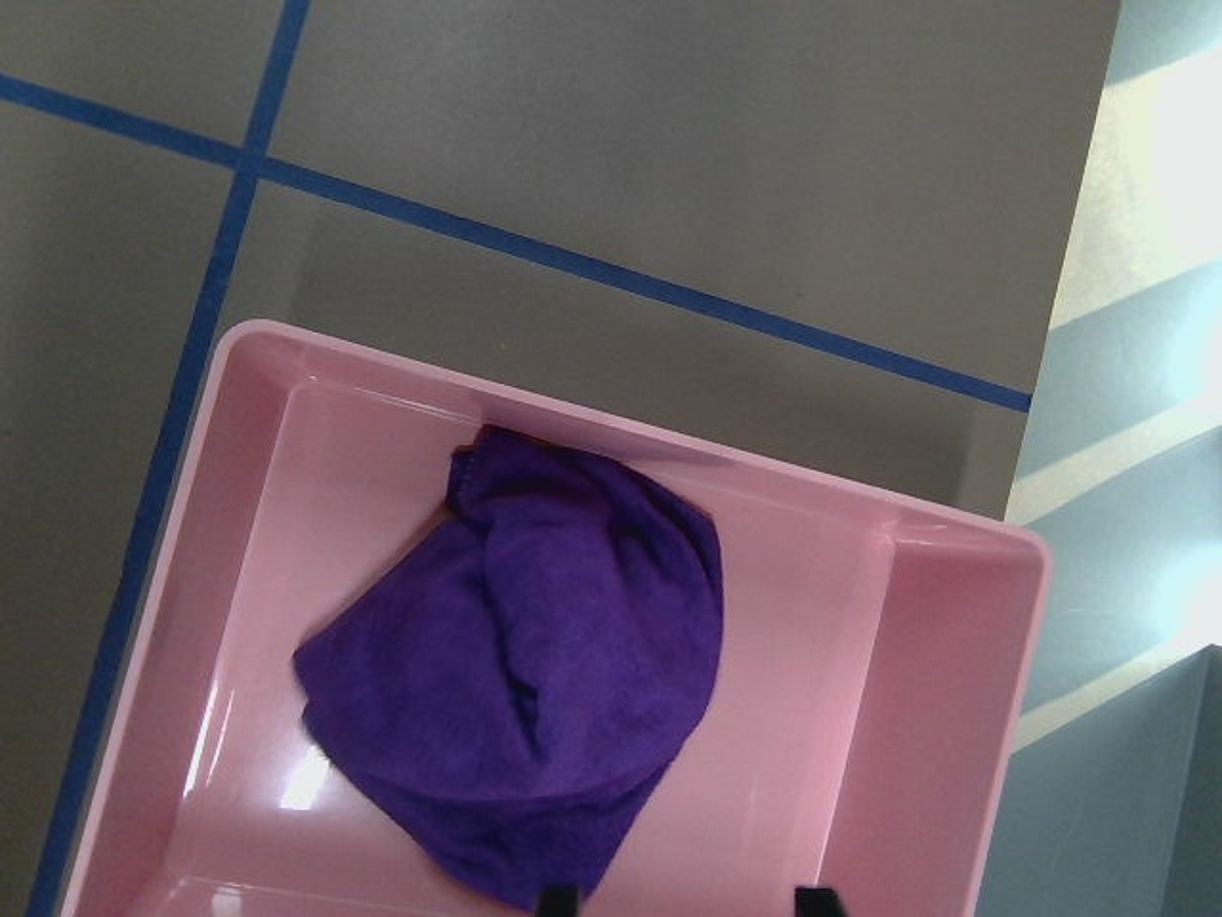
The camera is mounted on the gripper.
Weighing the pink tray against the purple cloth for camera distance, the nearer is the purple cloth.
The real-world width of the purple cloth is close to 149 mm.
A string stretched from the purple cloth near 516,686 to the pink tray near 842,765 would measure 179 mm.
